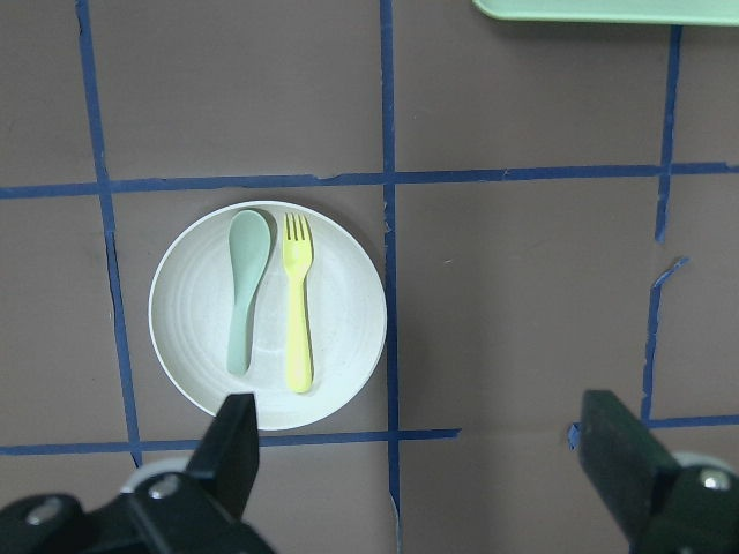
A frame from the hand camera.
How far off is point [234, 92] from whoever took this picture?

about 438 millimeters

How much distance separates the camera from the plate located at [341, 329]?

about 481 millimeters

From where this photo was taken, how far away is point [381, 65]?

about 438 millimeters

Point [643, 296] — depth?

about 486 millimeters

